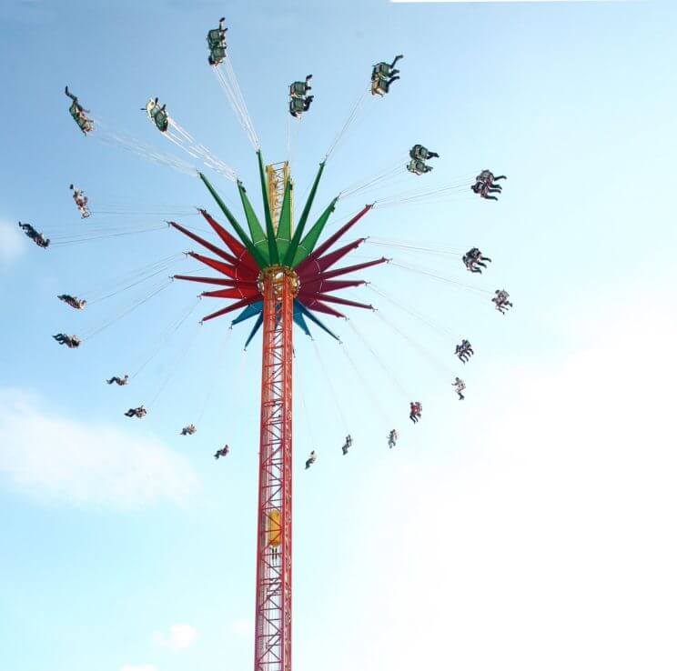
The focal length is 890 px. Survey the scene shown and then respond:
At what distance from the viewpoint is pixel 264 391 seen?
1761 inches

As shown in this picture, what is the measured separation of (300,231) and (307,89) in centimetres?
674

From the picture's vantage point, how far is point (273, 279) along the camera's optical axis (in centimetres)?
4484

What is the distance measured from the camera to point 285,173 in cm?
5038

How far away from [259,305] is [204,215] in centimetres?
606

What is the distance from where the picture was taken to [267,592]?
131 feet

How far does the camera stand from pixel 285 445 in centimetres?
4312

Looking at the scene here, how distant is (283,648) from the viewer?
1507 inches

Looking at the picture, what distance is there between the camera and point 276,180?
50750mm

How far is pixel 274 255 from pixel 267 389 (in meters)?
6.81

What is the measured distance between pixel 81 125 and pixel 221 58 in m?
7.52

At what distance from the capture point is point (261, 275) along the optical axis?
4500cm

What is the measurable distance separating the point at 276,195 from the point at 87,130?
37.5ft

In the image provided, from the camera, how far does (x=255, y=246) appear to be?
44.1 m

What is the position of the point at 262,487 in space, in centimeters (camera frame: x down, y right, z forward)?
(733, -365, 4259)

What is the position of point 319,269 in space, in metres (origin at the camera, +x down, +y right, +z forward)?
(-3.28, -0.93, 44.00)

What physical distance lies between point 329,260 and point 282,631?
17465 mm

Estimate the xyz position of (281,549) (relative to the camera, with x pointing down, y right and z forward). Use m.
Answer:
(9.79, -2.60, 40.47)
